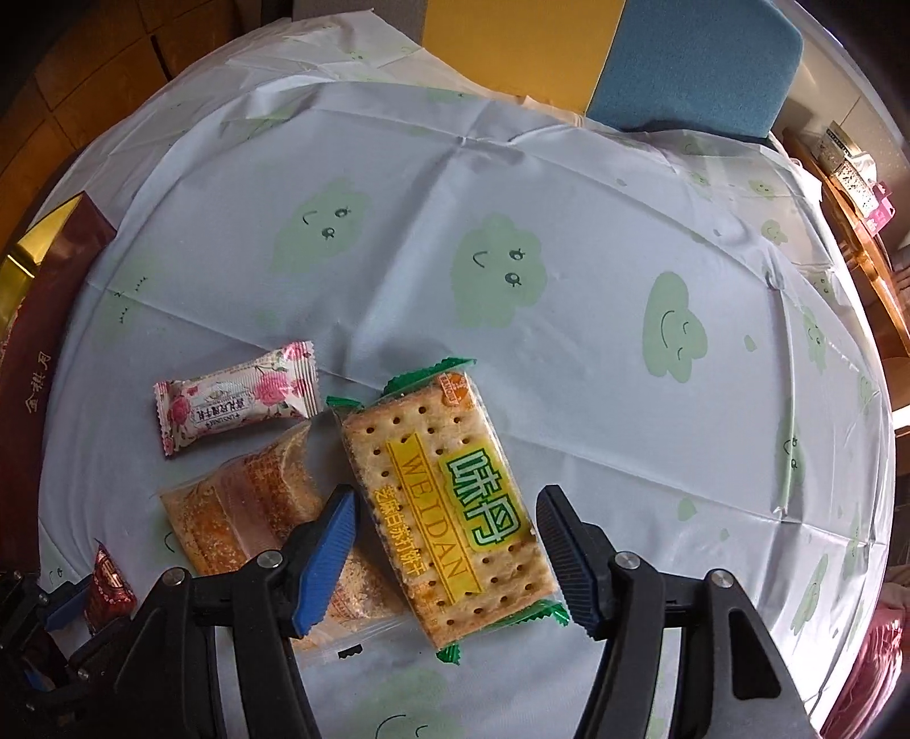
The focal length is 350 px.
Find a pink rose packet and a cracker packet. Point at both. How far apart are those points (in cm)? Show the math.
Pink rose packet: pixel (273, 386), depth ≈ 12.1 cm
Cracker packet: pixel (443, 498), depth ≈ 10.9 cm
Gap across the image ≈ 7.5 cm
Depth gap = 12.1 - 10.9 = 1.2 cm
Distance = √(gap across the image² + depth gap²) = √(7.5² + 1.2²) = 7.6 cm
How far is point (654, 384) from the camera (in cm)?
14.4
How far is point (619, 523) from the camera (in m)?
0.127
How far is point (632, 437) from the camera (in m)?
0.137
